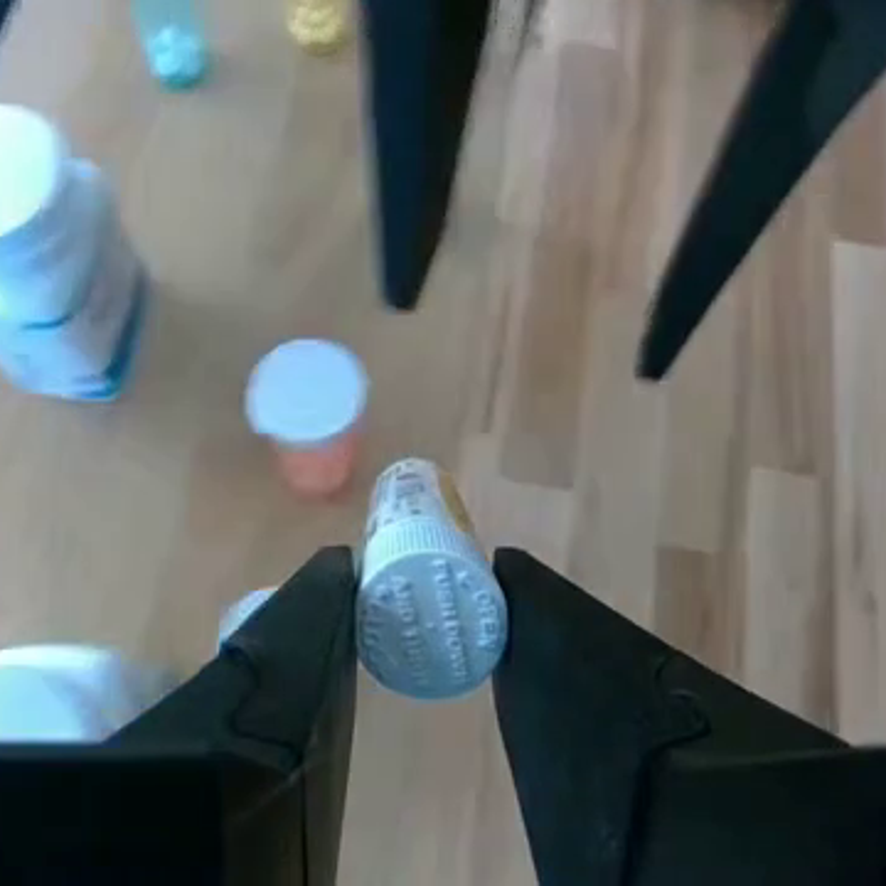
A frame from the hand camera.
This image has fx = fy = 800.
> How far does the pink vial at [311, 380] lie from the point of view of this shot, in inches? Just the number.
7.6
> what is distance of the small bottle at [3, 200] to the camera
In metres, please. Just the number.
0.184
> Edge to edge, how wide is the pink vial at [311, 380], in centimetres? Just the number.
2.7
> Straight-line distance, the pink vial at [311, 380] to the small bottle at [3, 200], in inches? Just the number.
3.2
